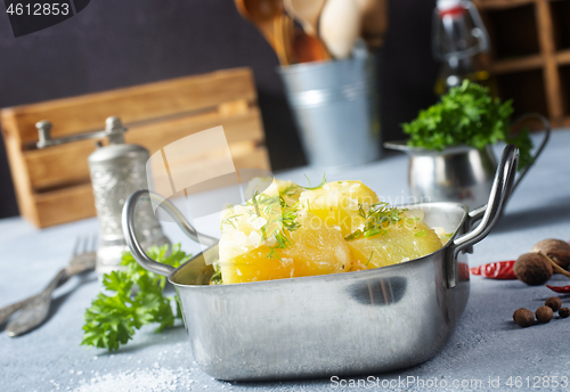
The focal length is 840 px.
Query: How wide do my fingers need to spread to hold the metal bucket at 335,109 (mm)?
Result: 119 mm
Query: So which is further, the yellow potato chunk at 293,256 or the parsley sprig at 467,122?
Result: the parsley sprig
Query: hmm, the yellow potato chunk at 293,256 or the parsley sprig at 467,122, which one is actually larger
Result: the parsley sprig
